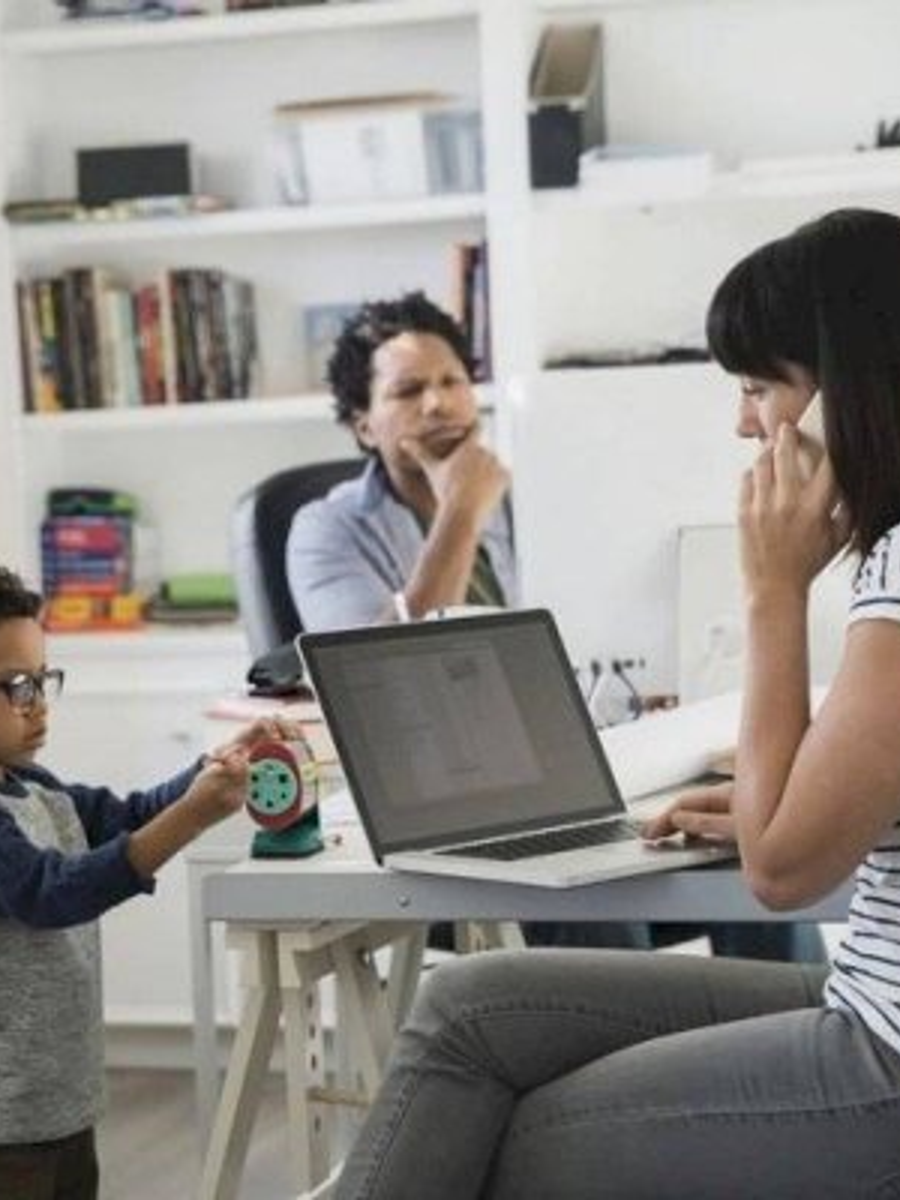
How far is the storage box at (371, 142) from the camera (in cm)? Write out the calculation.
Edge pixels: (275, 114), (446, 100)
True size ~ 32.0 cm
Size in the image = sqrt((446 - 275)**2 + (114 - 100)**2) = 172 px
Focal length ~ 2750 px
Depth = focal length * true size / size in the image = 2750 * 32.0 / 172 = 511.6 cm
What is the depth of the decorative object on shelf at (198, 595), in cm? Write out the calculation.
Edge pixels: (147, 600), (237, 598)
True size ~ 17.4 cm
Size in the image = sqrt((237 - 147)**2 + (600 - 598)**2) = 90 px
Depth = focal length * true size / size in the image = 2750 * 17.4 / 90 = 531.7 cm
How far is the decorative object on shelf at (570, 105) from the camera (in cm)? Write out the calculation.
Edge pixels: (566, 22), (566, 188)
True size ~ 30.3 cm
Size in the image = 188 - 22 = 166 px
Depth = focal length * true size / size in the image = 2750 * 30.3 / 166 = 502.0 cm
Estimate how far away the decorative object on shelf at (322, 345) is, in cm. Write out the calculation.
Edge pixels: (356, 301), (318, 383)
True size ~ 17.5 cm
Size in the image = sqrt((356 - 318)**2 + (383 - 301)**2) = 90 px
Depth = focal length * true size / size in the image = 2750 * 17.5 / 90 = 534.7 cm
